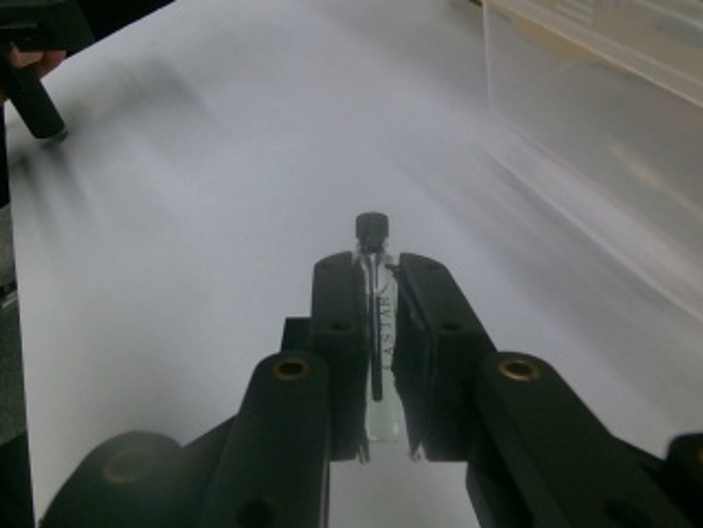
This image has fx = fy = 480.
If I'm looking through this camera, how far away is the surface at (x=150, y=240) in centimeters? 26.2
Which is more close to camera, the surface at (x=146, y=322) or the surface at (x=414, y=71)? surface at (x=146, y=322)
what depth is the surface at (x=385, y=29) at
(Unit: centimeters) 32.2
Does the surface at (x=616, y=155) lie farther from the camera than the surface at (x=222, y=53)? no
